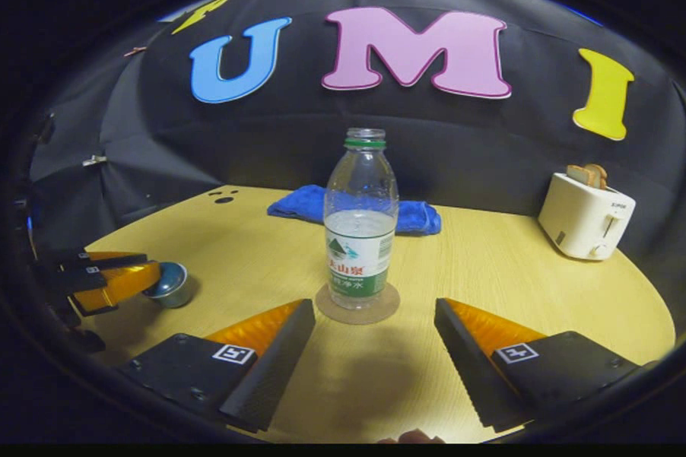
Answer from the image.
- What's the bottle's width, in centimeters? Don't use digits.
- Six centimetres.
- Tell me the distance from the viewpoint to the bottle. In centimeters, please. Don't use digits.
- Eighteen centimetres.
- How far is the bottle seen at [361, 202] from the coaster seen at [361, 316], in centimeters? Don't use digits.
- Thirteen centimetres.
